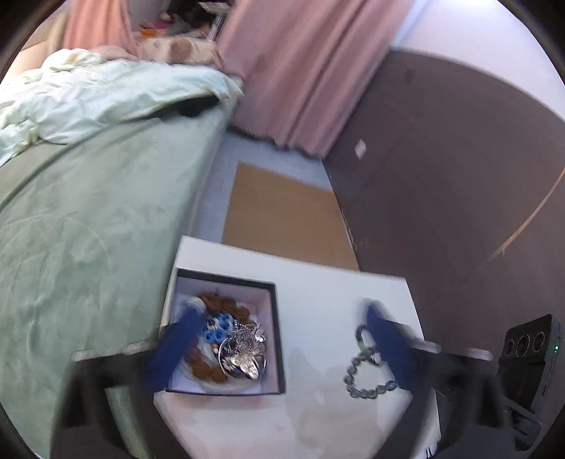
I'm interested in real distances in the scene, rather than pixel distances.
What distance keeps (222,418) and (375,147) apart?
53.52 inches

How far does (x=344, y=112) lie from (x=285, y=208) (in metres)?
0.94

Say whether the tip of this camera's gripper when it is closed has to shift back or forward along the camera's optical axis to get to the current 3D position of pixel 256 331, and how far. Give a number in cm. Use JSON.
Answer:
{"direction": "forward", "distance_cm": 8.3}

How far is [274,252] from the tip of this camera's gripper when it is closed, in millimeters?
819

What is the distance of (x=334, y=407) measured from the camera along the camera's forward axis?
0.696 feet

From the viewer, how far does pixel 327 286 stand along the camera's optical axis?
1.105 feet

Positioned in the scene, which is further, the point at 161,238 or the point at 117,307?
the point at 161,238

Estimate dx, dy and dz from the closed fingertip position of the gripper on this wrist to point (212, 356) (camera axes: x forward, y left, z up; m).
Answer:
(0.059, 0.071, -0.081)

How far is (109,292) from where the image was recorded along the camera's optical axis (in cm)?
19.3

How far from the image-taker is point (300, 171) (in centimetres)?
151.0

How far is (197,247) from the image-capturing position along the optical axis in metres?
0.29

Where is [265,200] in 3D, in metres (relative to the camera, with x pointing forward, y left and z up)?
(1.148, 0.090, 0.221)

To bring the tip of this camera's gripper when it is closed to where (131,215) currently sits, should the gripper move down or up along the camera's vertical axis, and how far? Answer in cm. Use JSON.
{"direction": "up", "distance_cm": 7.5}

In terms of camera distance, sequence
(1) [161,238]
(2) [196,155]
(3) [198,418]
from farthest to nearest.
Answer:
(2) [196,155], (1) [161,238], (3) [198,418]

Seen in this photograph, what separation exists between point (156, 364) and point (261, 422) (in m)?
0.19

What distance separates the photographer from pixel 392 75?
0.97m

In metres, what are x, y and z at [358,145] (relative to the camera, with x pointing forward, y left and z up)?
(1.289, -0.506, 0.645)

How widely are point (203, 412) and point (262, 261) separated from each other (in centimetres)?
22.0

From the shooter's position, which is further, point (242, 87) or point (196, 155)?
point (242, 87)

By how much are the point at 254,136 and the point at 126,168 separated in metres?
1.49

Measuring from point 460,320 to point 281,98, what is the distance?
5.282ft

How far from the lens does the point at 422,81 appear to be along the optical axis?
0.75 meters

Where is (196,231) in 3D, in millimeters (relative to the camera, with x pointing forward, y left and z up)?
(853, 355, 43)

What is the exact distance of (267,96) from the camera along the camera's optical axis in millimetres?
1242

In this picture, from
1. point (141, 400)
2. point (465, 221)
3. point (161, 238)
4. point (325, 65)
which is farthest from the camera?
point (325, 65)

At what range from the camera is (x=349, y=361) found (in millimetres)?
265

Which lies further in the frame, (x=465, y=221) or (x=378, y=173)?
(x=378, y=173)
